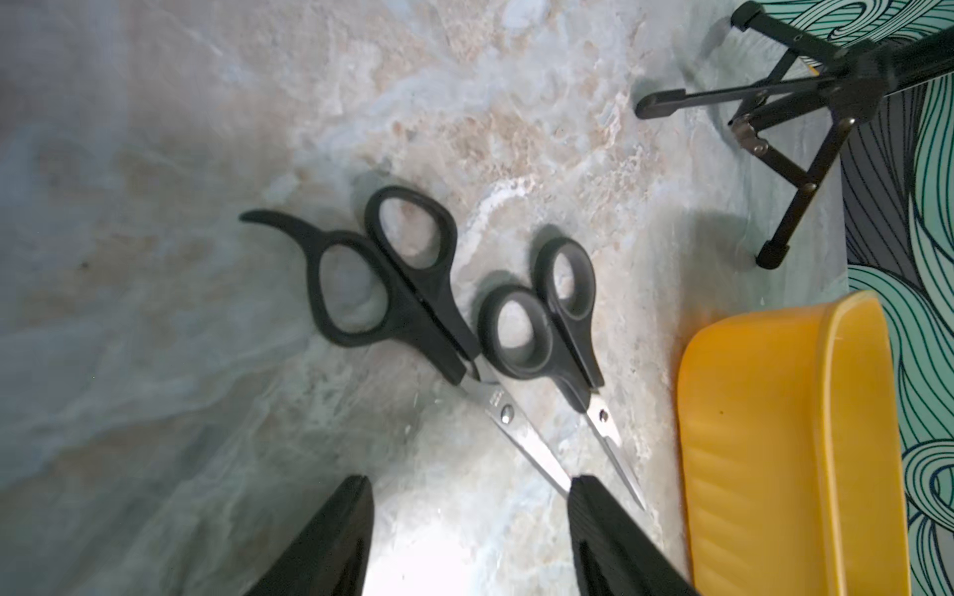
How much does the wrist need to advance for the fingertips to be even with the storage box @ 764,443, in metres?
0.046 metres.
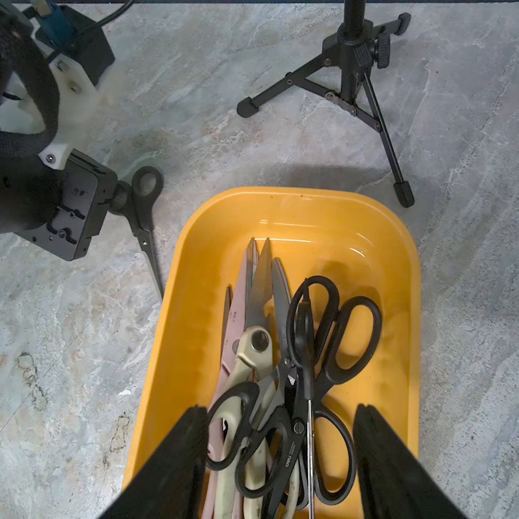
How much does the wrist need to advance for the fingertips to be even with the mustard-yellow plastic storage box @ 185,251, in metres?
0.125 metres.
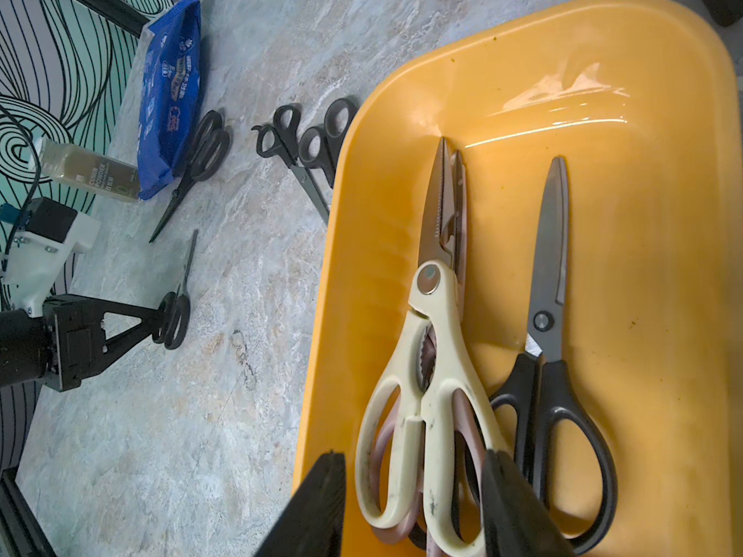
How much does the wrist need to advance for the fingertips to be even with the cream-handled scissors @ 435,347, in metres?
0.086 metres.
